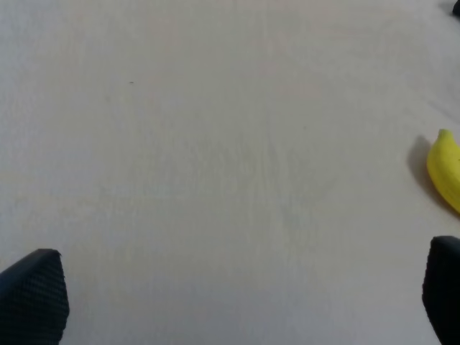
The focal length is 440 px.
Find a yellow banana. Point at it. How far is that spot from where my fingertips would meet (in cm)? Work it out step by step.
Where the fingertips would meet: at (245, 275), depth ≈ 12.0 cm
Yellow banana: at (443, 161), depth ≈ 38.4 cm
Forward = object depth − fingertip depth = 38.4 − 12.0 = 26.4 cm
Right of the fingertips ≈ 17.9 cm
Down from the fingertips ≈ -3.8 cm
Straight-line distance = √(forward² + right² + down²) = √(26.4² + 17.9² + (-3.8)²) = 32.1 cm
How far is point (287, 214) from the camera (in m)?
0.38
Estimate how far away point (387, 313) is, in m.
0.34
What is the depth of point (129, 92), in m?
0.43
